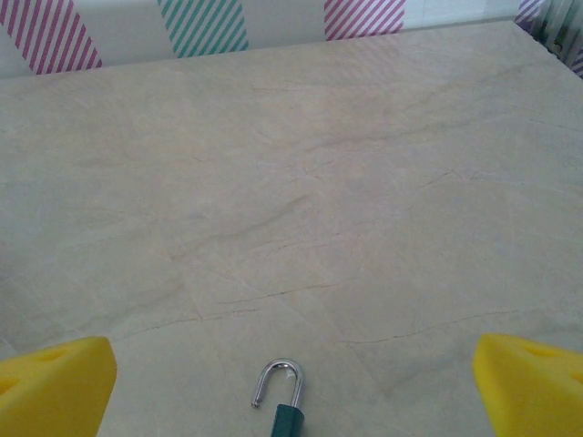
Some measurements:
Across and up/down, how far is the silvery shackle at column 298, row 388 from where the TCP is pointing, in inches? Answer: right 0.1 inches; down 2.5 inches
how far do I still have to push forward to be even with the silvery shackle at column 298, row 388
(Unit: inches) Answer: approx. 1.6 inches
